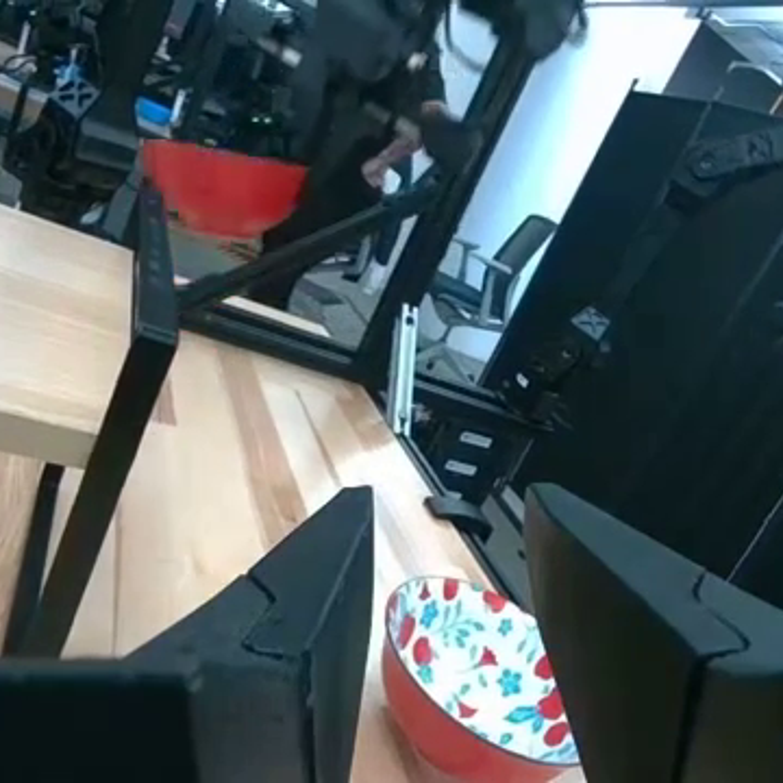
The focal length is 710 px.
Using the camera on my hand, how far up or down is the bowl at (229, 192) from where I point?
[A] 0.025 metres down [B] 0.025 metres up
[B]
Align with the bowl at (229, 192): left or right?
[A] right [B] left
[B]
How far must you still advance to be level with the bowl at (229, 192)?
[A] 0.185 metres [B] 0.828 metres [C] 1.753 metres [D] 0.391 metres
[D]
